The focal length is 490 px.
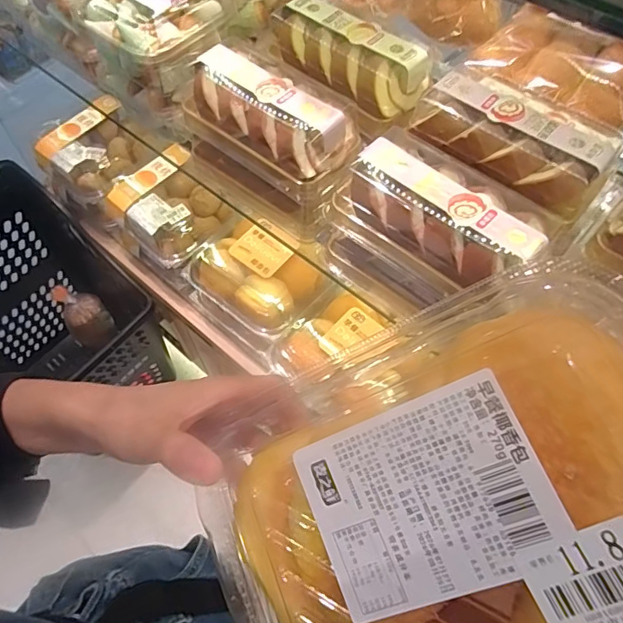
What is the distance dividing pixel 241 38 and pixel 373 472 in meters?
0.647

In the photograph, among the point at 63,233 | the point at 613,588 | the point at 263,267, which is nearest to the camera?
the point at 613,588

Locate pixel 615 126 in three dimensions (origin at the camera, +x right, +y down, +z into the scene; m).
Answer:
(0.374, -0.228, 0.616)

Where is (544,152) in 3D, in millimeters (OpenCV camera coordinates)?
(224, -153, 479)

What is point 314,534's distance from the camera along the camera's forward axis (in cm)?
22.4

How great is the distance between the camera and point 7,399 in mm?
293

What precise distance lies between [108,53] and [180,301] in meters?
0.479

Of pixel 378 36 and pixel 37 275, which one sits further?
pixel 37 275

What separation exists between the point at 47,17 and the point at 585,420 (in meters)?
0.807

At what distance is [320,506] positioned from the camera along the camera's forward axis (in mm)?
203

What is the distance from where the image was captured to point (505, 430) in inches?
7.06

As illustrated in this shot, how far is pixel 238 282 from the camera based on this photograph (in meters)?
0.801

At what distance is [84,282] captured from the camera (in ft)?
4.371

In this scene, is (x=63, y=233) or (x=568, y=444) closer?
(x=568, y=444)

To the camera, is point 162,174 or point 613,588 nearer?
point 613,588

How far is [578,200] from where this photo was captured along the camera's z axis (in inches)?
18.67

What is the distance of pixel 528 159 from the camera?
0.484 meters

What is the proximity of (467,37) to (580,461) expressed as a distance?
73.4 cm

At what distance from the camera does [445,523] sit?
0.184 metres

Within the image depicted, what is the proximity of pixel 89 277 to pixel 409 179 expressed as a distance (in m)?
1.128

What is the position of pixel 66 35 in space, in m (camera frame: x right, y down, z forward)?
(-0.341, -0.383, 0.665)

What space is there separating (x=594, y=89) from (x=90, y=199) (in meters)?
0.838

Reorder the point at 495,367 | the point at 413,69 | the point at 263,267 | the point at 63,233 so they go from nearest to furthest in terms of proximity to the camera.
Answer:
the point at 495,367 → the point at 413,69 → the point at 263,267 → the point at 63,233
